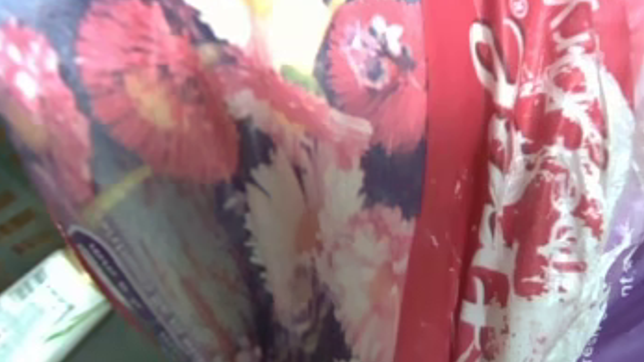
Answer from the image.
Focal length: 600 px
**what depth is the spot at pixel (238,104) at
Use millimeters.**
63 millimeters

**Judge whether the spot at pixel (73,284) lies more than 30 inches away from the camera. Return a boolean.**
false

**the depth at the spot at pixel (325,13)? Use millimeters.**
63 millimeters

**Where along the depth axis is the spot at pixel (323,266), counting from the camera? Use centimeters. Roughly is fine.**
6 centimeters

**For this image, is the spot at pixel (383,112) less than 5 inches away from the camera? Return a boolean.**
true

